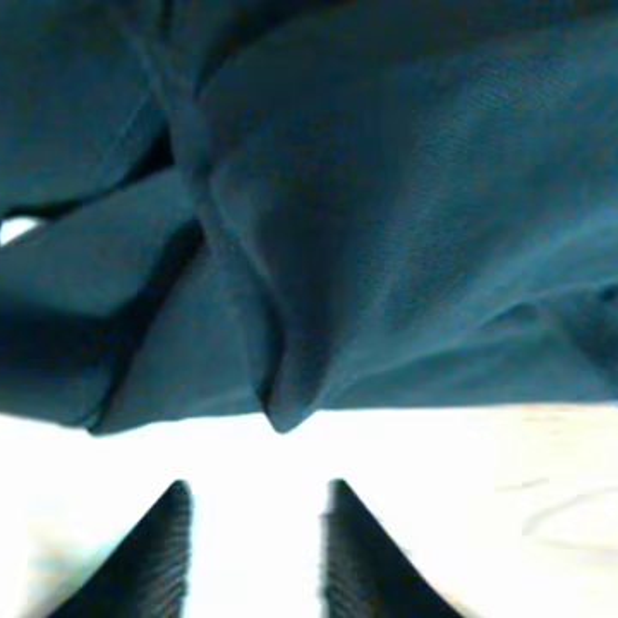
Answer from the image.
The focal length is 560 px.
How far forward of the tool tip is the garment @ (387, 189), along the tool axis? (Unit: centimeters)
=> 3.3
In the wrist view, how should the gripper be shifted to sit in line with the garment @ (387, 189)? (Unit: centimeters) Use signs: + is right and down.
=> 2.6, -4.6
